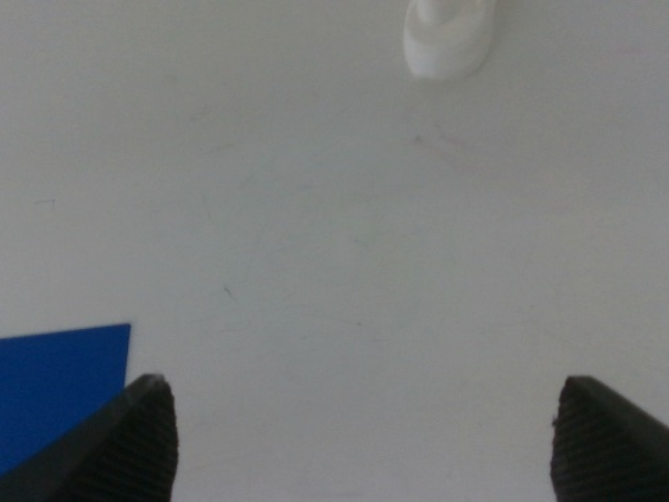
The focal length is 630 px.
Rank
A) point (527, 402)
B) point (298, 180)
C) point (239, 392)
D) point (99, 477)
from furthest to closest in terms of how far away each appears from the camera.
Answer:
point (298, 180) > point (239, 392) > point (527, 402) > point (99, 477)

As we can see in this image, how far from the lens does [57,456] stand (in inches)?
3.26

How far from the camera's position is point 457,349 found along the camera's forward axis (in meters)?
0.29

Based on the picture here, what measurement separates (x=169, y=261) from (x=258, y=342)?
0.251 ft

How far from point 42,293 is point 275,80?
0.618 ft

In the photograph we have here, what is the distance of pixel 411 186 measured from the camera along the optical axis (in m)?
0.33

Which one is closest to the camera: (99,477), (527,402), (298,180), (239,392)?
(99,477)

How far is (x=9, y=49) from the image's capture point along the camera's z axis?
1.536ft

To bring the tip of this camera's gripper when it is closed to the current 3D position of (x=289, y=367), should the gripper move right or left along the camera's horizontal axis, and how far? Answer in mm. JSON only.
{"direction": "left", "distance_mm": 27}

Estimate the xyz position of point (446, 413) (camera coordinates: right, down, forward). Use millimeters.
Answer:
(50, 72, 280)

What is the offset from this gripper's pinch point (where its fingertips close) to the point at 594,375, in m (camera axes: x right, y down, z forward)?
(0.106, 0.021, 0.153)

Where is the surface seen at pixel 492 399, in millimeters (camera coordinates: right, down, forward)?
(69, 65, 277)

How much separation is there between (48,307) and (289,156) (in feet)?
0.54

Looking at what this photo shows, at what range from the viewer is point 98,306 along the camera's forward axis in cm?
35.1

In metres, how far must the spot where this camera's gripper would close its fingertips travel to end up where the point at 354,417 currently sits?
0.18

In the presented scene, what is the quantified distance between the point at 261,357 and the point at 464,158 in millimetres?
148

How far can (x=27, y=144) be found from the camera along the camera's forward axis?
42.1 centimetres

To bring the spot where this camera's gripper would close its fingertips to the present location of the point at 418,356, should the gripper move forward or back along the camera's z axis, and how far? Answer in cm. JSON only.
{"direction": "forward", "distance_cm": 17.5}

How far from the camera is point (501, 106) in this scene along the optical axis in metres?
0.34

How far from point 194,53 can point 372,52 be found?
0.12 meters

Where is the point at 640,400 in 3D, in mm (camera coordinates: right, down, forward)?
(126, 62, 263)

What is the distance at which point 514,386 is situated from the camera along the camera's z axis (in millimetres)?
277

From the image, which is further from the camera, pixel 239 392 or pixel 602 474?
pixel 239 392

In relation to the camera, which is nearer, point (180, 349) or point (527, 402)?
point (527, 402)

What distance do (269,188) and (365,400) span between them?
0.438ft

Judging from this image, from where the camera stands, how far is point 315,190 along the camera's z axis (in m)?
0.35
